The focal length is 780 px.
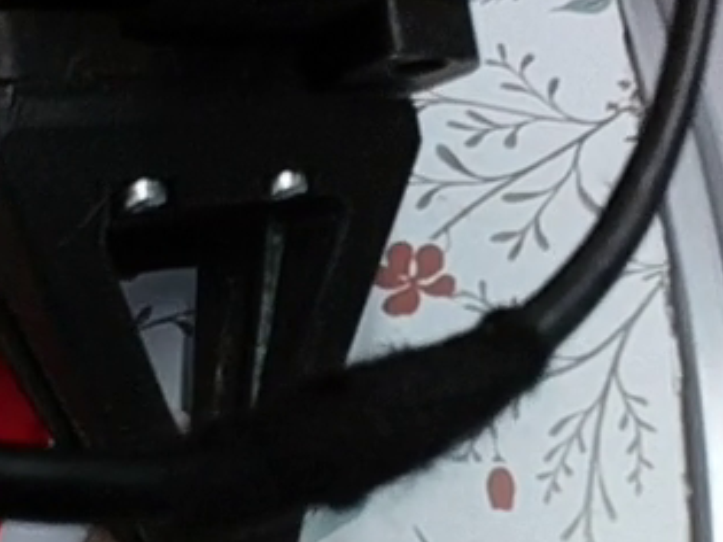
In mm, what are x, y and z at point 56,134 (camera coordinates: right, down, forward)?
(-35, -16, 84)

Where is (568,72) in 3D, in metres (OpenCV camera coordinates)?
(0.056, -0.054, 0.203)

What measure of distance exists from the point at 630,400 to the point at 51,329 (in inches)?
4.29

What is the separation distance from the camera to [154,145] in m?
0.09

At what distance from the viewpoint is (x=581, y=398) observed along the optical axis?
14.7 centimetres

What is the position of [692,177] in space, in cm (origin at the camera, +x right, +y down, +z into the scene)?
(8.2, -2.4, 18.2)

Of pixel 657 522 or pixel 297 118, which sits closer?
pixel 297 118

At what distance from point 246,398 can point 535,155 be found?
0.10 meters

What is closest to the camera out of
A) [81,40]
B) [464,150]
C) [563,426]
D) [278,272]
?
[81,40]

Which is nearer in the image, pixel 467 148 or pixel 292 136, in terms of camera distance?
pixel 292 136

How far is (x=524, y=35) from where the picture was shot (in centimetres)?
21.2

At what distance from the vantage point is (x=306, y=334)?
0.12 m

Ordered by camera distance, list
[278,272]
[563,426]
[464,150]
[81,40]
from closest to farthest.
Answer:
[81,40] < [278,272] < [563,426] < [464,150]

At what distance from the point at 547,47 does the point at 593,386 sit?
0.345 ft

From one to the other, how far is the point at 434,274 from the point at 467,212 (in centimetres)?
1.9

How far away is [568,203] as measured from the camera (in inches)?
6.94

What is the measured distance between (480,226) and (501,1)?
0.09m

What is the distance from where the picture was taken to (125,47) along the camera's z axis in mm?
90

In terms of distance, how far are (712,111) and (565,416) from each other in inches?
4.09

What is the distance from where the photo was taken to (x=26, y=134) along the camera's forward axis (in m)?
0.08

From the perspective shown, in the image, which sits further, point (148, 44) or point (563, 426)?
point (563, 426)

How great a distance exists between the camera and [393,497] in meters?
0.14

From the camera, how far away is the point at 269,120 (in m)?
0.10
